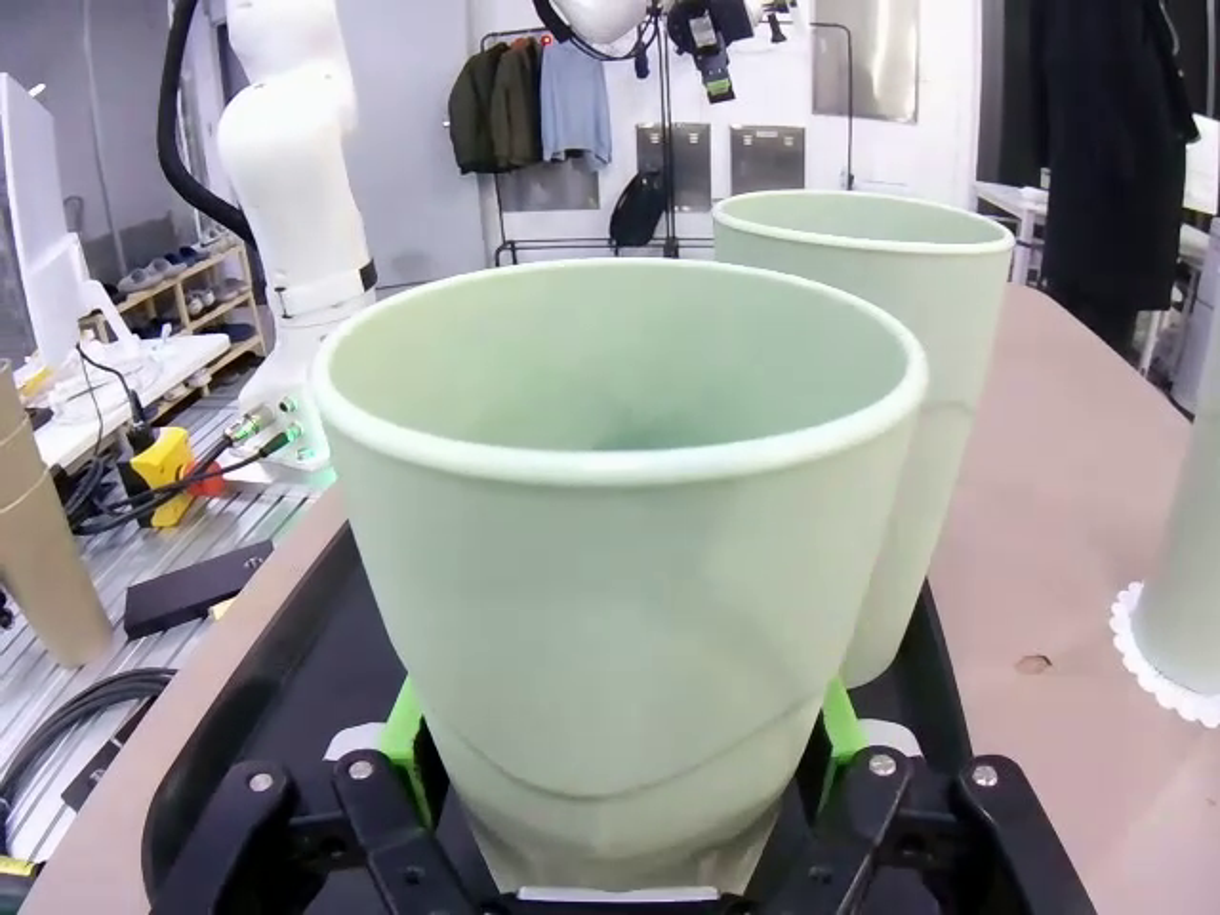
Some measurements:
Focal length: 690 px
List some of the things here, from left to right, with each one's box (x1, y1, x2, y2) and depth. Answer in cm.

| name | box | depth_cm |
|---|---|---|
| black box | [124, 541, 273, 640] | 48.9 |
| black tray | [143, 530, 974, 915] | 25.3 |
| black coat | [448, 44, 509, 173] | 336.5 |
| metal clothes rack | [480, 23, 713, 267] | 383.2 |
| dark green jacket | [490, 40, 541, 170] | 339.3 |
| blue shirt | [539, 44, 612, 168] | 335.5 |
| black bag | [610, 172, 667, 248] | 364.8 |
| black coat | [1031, 0, 1197, 313] | 131.4 |
| white scalloped coaster | [1109, 581, 1220, 728] | 19.9 |

